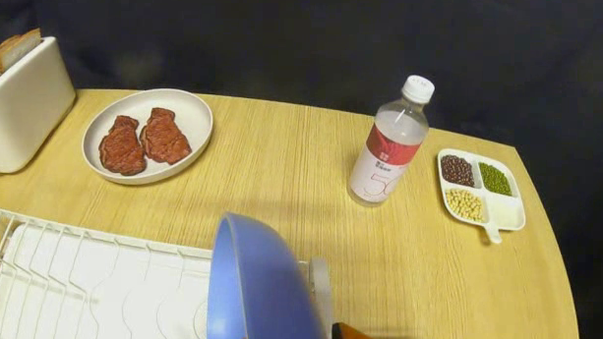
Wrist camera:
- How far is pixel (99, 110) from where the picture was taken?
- 47.6 centimeters
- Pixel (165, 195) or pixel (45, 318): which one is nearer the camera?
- pixel (45, 318)
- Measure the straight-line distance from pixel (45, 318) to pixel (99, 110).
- 39.7 centimeters
